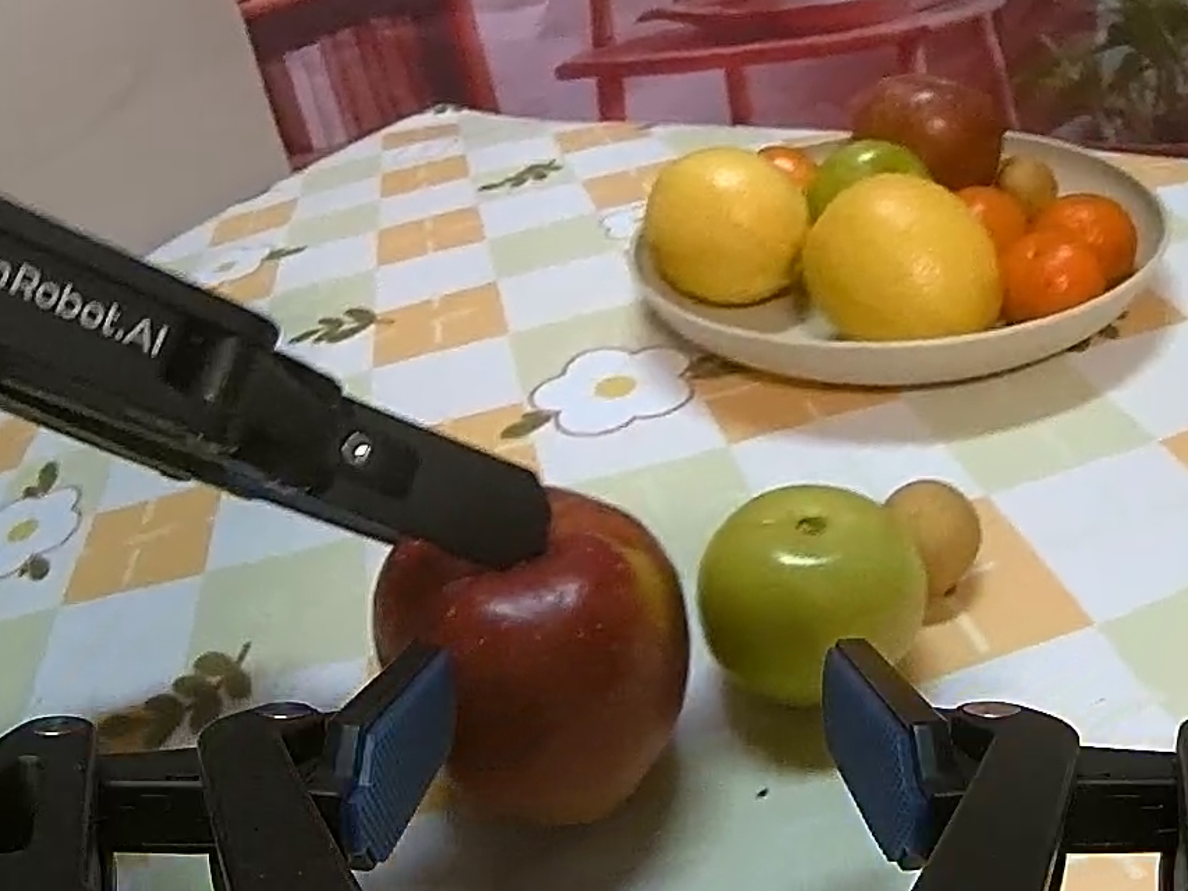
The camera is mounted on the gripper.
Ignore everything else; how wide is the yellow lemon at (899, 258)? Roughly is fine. 6cm.
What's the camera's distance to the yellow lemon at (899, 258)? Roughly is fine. 29cm.
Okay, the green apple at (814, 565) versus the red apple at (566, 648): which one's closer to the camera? The red apple.
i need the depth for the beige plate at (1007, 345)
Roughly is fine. 28cm.
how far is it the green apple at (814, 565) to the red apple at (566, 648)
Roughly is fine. 5cm.
